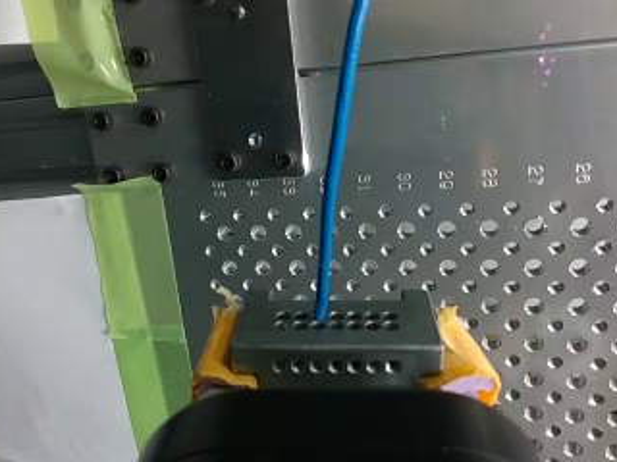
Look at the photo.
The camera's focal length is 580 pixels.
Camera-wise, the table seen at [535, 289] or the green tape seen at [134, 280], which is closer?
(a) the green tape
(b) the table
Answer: b
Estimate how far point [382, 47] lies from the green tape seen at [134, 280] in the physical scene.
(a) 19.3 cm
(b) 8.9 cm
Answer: a
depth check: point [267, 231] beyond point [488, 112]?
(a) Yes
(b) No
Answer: a
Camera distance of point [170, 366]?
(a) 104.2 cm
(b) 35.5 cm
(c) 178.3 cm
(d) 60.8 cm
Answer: b
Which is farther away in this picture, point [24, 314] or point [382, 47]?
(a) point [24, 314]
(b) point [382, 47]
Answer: a
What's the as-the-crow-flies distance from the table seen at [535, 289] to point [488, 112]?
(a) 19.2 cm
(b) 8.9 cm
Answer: b
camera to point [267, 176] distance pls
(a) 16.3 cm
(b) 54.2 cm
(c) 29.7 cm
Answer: c
